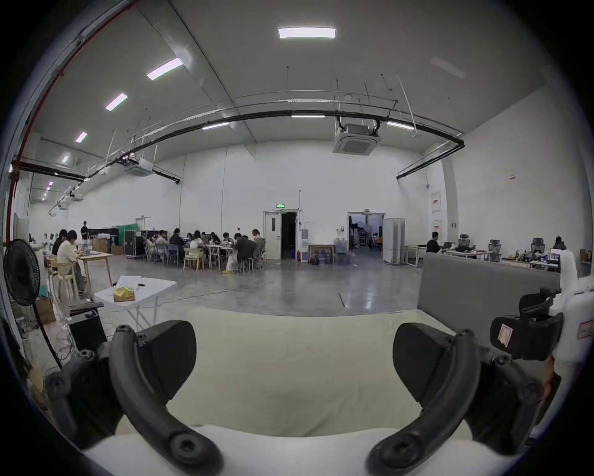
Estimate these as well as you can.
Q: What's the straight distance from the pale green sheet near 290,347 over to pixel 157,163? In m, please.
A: 11.43
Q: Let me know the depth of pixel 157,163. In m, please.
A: 7.40
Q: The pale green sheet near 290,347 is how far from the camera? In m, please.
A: 0.89
